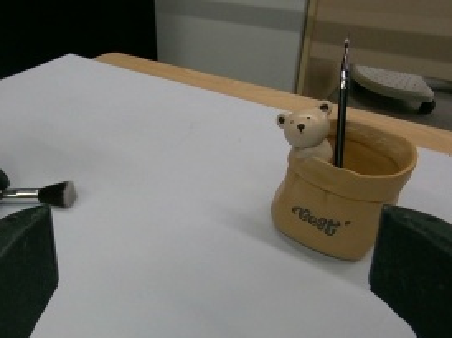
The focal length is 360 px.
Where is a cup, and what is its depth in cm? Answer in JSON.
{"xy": [330, 198], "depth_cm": 22.8}
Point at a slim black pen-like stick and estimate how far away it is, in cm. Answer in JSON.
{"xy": [340, 137], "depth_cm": 25.6}
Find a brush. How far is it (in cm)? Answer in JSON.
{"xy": [58, 193], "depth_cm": 31.4}
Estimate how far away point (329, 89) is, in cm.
175.4
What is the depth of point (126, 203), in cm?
32.0
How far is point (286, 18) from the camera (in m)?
1.36
